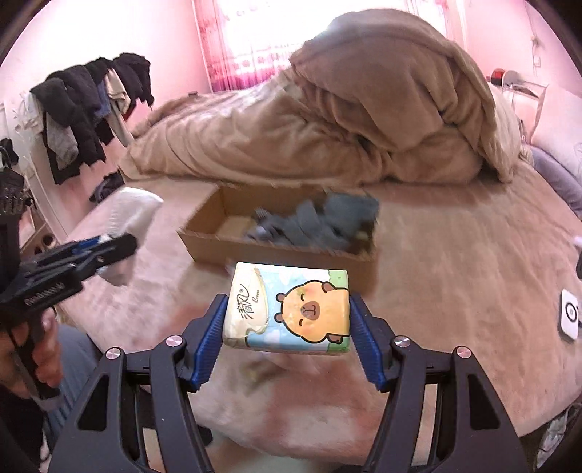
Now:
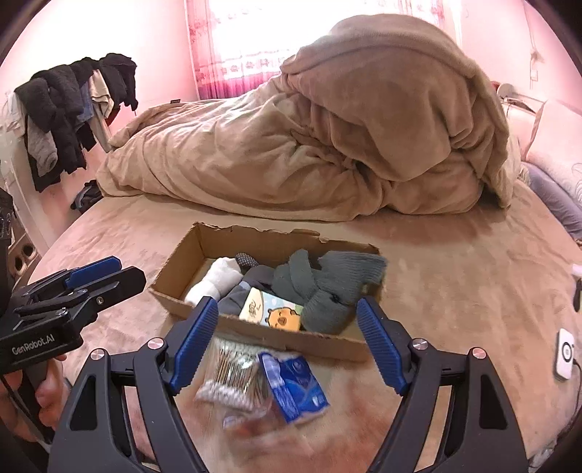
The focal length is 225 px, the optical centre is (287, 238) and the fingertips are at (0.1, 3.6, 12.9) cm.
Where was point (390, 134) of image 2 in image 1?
[381, 108]
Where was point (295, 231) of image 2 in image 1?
[303, 185]
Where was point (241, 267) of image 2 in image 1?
[258, 219]
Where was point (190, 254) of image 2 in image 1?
[214, 211]
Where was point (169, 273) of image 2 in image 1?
[197, 223]
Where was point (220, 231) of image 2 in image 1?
[240, 191]
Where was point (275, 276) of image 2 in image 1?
[287, 223]
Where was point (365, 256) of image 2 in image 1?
[361, 200]
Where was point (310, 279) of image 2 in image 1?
[316, 220]
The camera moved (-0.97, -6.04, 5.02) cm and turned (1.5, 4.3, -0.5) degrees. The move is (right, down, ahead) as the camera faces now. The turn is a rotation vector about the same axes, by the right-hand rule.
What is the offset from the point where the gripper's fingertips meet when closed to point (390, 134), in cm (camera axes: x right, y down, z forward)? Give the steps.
Same point in image 1: (381, 108)
Lens distortion: too large to triangulate
Estimated depth ≈ 26.6 cm
Right of the camera ≈ 14.4 cm
Down from the camera ≈ -14.6 cm
Offset = (right, down, depth) - fingertips = (14.4, -14.6, 26.6) - (0.1, 3.6, 12.9) = (14.3, -18.2, 13.7) cm
Between the fingers? no
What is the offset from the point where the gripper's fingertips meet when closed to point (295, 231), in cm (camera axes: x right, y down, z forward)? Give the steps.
Same point in image 1: (303, 185)
Lens distortion: small
Corrected for the turn = (303, 185) rotated by (-1.5, -4.3, 0.5) degrees = (286, 191)
Parallax in y = 191 - 231 = -40 px
Pixels from centre = 191 - 238 = -47 px
Depth = (focal length · move down - pixels from centre · move ahead) / parallax = (225 · (-6.04) - (-47) · 5.02) / (-40) = (-1359 - (-235.94)) / (-40) = -1123.06 / (-40) = 28.1 cm
Right of the camera = (x - centre x) · depth / focal length = (295 - 287) · 28.1 / 225 = 1.0 cm
Down from the camera = (y - centre y) · depth / focal length = (231 - 238) · 28.1 / 225 = -0.9 cm
Offset = (right, down, depth) - fingertips = (1.0, -0.9, 28.1) - (0.1, 3.6, 12.9) = (0.9, -4.5, 15.2) cm
Between the fingers? no
